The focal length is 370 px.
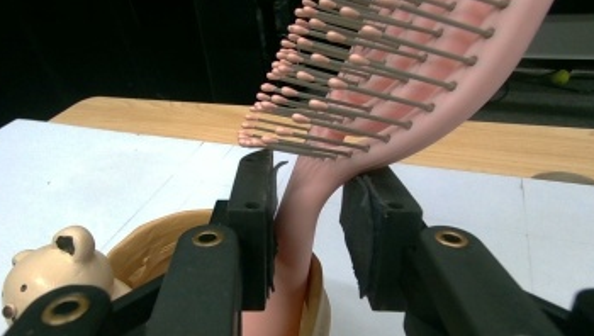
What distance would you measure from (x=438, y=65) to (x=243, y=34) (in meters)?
1.497

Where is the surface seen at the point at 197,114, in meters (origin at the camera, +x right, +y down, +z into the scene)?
(-0.110, -0.059, 0.405)

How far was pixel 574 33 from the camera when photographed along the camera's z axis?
1270mm

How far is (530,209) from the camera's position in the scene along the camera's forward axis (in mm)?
214

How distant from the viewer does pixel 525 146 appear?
0.950 feet

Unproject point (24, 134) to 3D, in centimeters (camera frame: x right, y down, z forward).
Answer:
(-29.2, -3.6, 38.0)

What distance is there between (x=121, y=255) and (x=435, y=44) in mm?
107

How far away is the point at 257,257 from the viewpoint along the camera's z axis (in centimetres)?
7.5

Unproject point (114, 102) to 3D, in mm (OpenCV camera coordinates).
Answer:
(-237, -85, 468)

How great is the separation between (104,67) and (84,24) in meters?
0.148

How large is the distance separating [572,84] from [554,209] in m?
1.830

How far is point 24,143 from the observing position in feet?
1.193

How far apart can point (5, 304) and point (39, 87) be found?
1265 millimetres

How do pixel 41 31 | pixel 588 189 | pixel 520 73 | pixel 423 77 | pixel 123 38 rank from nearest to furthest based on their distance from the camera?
pixel 423 77 < pixel 588 189 < pixel 41 31 < pixel 123 38 < pixel 520 73

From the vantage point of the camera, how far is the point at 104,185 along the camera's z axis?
0.287 m

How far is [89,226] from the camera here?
0.250 metres

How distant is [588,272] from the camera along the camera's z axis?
17.9 cm

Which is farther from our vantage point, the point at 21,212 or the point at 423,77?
the point at 21,212

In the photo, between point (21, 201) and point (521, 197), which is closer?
point (521, 197)

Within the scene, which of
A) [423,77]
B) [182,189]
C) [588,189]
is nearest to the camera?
[423,77]

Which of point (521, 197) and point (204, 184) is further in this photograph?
point (204, 184)

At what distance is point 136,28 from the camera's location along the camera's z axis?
1257 mm

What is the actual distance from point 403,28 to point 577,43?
5.137ft
